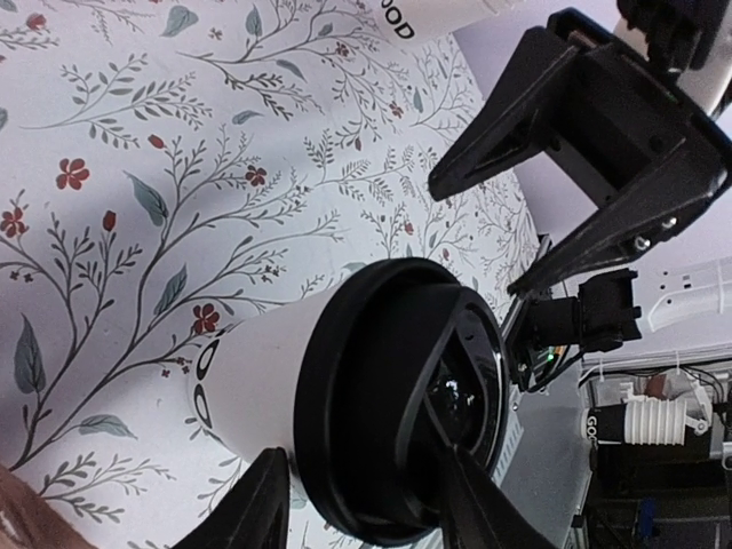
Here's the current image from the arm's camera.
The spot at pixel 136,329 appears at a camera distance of 15.4 centimeters.
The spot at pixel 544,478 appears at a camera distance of 46.8 centimeters.
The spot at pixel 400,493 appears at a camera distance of 7.9 centimeters.
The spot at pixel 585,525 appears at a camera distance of 57.1 centimeters.
